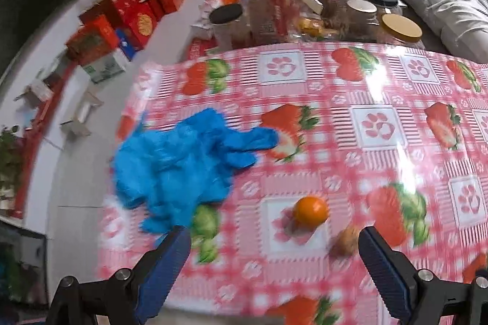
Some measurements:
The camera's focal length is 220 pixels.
**Question:** How far should the jaws open to grab the orange at (311, 210)? Answer in a sentence.
**Answer:** The width of the orange at (311, 210) is 1.5 inches.

**Question:** Distance of the orange at (311, 210) from the lens? Answer in a sentence.
**Answer:** From the viewpoint of this photo, the orange at (311, 210) is 8.6 inches away.

